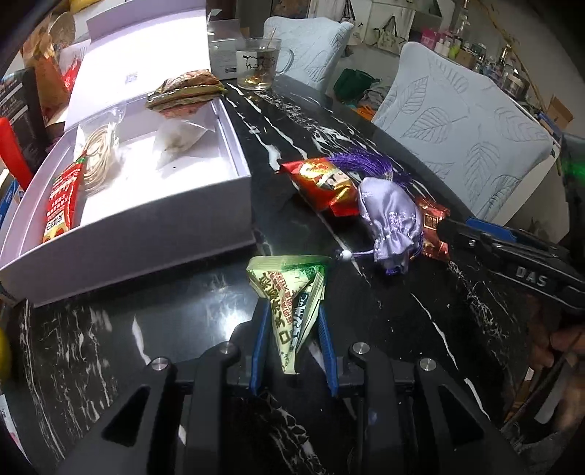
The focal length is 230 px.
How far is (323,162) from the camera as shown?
0.164 m

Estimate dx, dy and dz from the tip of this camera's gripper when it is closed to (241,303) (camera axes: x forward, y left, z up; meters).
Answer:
(0.000, 0.030, 0.001)

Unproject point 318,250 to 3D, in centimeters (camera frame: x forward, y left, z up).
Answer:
(15.9, -1.9, -0.2)

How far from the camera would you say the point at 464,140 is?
35.1cm

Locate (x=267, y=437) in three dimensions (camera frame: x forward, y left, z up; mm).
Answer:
(88, 13, -102)

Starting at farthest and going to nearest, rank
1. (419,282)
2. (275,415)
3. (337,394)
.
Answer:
(419,282)
(275,415)
(337,394)

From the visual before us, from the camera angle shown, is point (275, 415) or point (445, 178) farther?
point (445, 178)

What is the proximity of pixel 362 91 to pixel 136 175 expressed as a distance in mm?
2051

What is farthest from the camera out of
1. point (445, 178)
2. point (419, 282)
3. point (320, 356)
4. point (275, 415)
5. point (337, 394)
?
point (445, 178)

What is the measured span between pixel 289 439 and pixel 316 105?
0.420 meters

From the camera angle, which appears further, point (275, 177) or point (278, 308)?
point (275, 177)

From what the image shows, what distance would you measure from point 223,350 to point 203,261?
8.2 cm

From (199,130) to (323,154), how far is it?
0.438ft

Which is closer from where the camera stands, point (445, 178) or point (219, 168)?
point (219, 168)

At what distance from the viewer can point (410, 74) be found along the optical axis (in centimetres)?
38.2

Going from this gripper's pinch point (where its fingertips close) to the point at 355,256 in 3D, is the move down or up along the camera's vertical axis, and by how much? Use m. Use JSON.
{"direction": "up", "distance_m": 0.028}

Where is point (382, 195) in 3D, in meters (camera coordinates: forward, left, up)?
(0.145, -0.064, 0.036)

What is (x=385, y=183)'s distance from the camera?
0.154 metres

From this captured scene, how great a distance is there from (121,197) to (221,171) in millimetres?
101

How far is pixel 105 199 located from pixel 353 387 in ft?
0.790

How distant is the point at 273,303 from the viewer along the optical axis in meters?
0.113

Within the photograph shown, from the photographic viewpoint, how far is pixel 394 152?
0.264 metres

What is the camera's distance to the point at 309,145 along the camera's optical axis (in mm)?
239

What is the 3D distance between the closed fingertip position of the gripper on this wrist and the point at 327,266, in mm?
33

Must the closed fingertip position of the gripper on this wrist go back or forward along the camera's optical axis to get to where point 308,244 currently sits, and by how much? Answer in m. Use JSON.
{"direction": "forward", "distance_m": 0.030}

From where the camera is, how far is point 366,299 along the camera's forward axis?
0.463 feet

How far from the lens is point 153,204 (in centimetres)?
9.4
